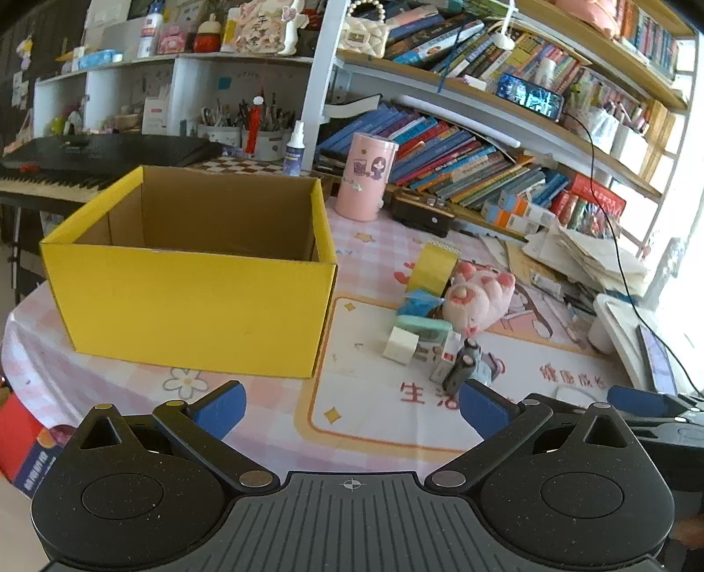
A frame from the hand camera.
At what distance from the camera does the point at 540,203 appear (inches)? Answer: about 29.0 in
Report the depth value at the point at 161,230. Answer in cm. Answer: about 38.2 cm
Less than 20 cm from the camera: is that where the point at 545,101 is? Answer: no
